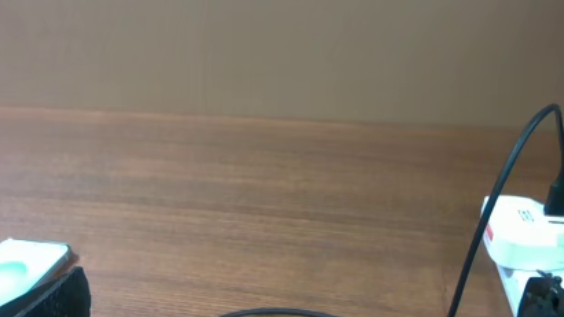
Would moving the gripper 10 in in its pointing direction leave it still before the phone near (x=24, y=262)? no
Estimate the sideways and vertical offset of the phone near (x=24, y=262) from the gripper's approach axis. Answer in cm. Move the gripper 23.1 cm to the left and 17.5 cm down.
